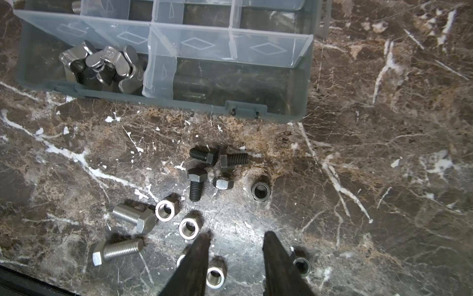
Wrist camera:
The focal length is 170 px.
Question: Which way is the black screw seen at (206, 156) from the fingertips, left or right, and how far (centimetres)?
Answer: left: 3.6 cm

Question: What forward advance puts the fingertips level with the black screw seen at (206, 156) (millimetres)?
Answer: 104 mm

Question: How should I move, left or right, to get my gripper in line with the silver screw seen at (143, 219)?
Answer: left

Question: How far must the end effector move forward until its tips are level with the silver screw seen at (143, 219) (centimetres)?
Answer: 7.0 cm

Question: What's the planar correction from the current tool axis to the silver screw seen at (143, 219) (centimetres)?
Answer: left: 10.4 cm, down: 6.3 cm

